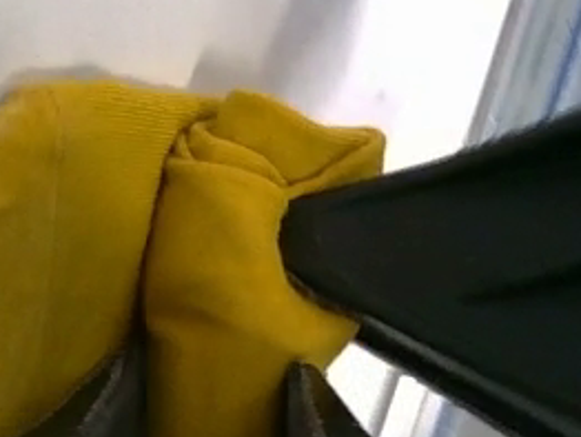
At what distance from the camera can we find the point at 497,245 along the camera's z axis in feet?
0.469

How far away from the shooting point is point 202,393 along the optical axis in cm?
13.9

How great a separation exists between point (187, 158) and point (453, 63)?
0.468 feet

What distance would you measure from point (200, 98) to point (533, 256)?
2.44 inches

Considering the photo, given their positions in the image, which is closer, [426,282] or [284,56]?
[426,282]

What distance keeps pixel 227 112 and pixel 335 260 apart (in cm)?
3.2

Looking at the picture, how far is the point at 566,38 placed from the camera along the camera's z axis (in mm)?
357

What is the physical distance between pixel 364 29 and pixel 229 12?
0.057 metres

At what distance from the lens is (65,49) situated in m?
0.127

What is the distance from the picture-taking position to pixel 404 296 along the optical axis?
0.466 ft

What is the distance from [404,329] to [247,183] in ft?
0.115

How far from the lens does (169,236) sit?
142 mm

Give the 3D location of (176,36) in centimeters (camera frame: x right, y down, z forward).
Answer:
(-1.9, -3.1, 14.8)

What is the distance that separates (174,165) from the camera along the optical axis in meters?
0.143

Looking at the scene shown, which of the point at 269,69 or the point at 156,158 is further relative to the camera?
the point at 269,69

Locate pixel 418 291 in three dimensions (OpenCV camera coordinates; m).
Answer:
(0.021, 0.012, 0.142)

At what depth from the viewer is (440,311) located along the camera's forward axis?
5.51 inches

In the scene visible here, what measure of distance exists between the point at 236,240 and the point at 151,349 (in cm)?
2.3

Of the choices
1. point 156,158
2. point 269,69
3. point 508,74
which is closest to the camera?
point 156,158

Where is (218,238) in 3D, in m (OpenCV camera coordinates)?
(-0.012, 0.003, 0.141)

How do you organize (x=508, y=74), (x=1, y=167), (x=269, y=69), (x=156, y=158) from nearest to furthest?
(x=1, y=167) → (x=156, y=158) → (x=269, y=69) → (x=508, y=74)

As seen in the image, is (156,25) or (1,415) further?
(156,25)

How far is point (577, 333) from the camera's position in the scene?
13.5cm
